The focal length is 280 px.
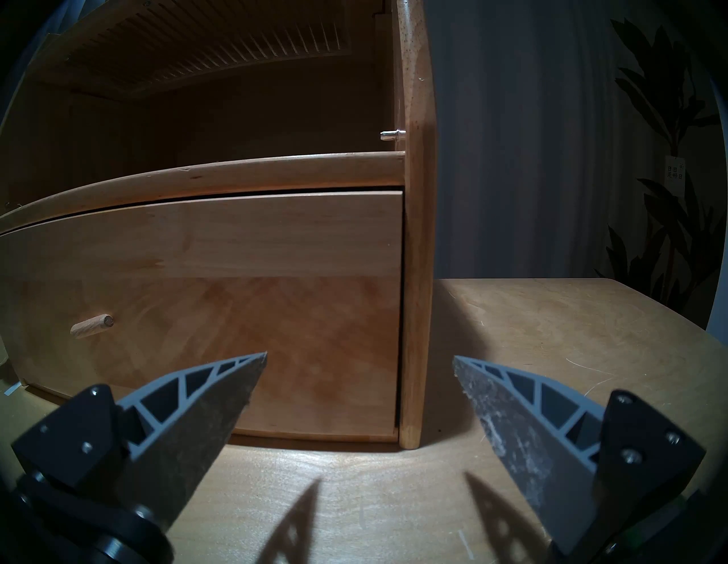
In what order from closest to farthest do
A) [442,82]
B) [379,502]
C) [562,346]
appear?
1. [379,502]
2. [562,346]
3. [442,82]

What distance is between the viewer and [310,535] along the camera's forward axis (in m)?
0.114

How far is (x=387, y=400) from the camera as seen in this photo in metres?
0.151

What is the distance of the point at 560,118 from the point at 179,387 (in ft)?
3.976

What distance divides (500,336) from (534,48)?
42.19 inches

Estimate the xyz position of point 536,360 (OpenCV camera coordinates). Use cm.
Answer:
(16.8, 7.7, 24.8)

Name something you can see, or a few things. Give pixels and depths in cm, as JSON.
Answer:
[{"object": "drawer", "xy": [237, 299], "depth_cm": 13.5}]

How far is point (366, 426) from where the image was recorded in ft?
0.519

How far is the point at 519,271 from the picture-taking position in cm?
96.6

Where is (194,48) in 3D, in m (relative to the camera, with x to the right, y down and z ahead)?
(-0.180, -0.251, 0.245)

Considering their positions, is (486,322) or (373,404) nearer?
(373,404)

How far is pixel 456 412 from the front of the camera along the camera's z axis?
0.630 ft

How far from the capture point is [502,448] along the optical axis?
0.249 feet

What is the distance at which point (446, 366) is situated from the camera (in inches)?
9.68

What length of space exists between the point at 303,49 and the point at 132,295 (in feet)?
1.001

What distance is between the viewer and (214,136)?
0.440 m

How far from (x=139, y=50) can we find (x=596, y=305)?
0.662 m

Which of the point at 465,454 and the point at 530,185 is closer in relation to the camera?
the point at 465,454
